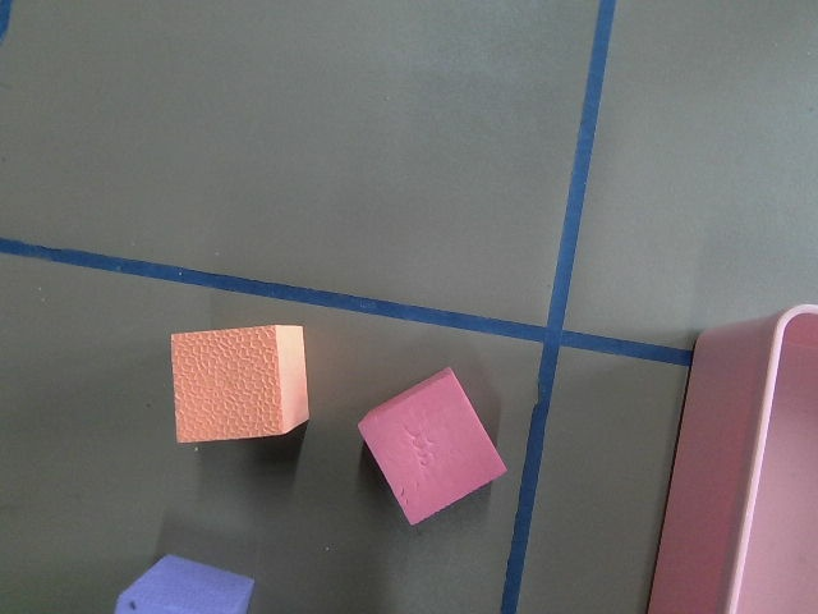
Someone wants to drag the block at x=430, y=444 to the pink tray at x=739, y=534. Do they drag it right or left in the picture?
Right

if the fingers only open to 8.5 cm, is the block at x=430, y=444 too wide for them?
Nope

